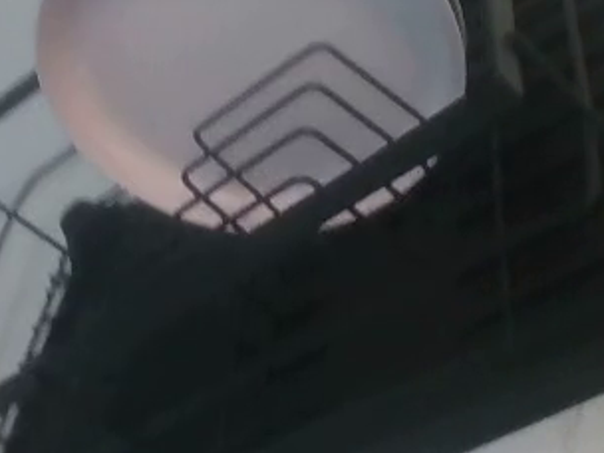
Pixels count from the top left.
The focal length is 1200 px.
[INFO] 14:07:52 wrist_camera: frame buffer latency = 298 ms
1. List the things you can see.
A pale plate, a dark wire rack, a light surface
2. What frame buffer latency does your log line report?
The log line reports a frame buffer latency of 298 ms.
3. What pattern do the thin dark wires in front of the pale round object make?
Nested, angular bent loops
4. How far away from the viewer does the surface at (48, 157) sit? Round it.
~37 inches.
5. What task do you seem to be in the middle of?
I seem to be placing a plate in a dish rack or taking it out.
